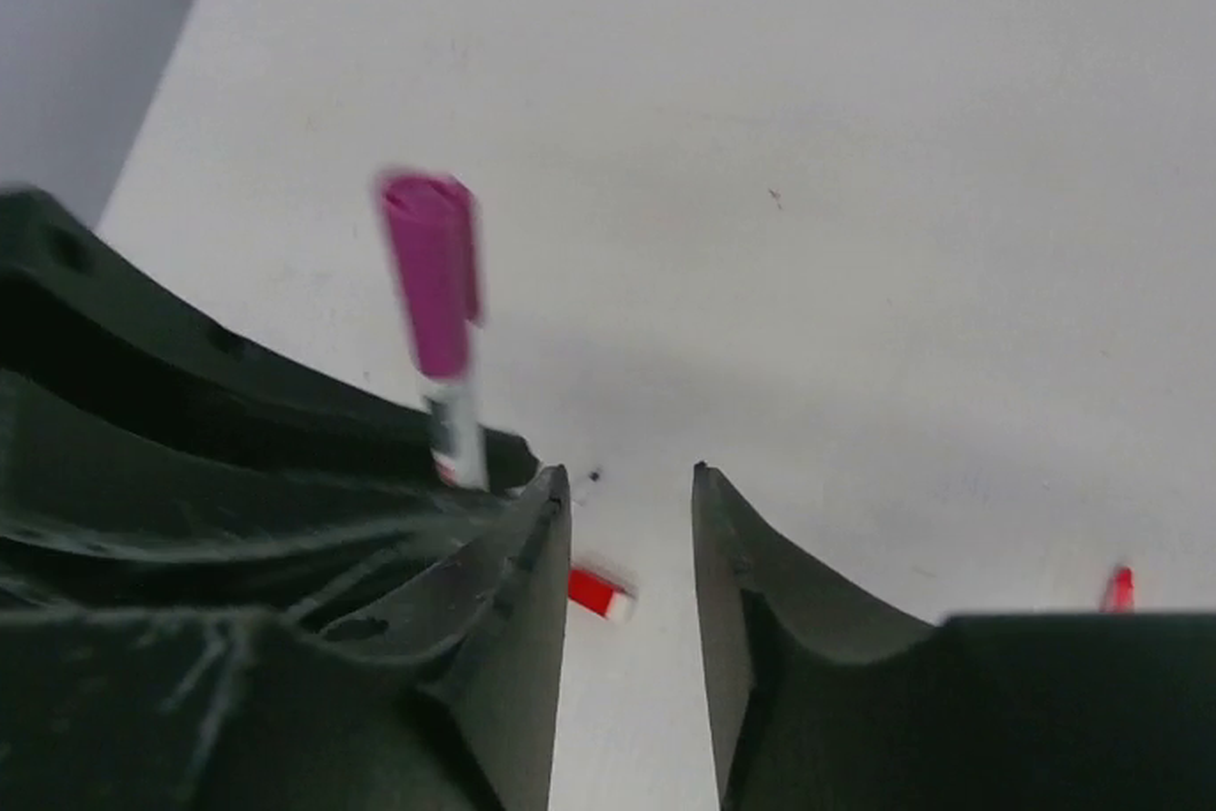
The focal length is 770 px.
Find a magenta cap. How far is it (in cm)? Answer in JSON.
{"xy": [422, 200], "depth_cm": 10.8}
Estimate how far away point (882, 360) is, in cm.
31.4
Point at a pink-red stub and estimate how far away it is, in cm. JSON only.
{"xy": [1121, 585], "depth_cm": 26.2}
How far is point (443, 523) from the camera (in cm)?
16.7
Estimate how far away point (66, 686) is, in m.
0.033
